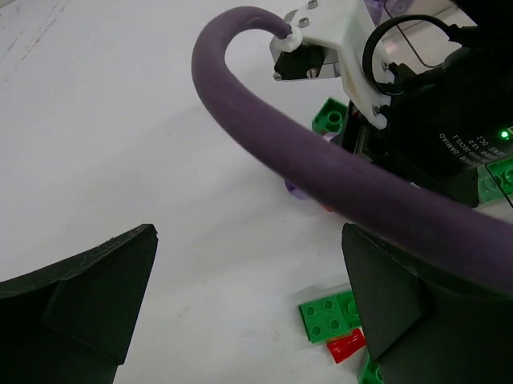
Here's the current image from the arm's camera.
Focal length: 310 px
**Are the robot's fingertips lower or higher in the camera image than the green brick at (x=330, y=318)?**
higher

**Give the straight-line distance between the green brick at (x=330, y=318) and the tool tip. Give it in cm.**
14.8

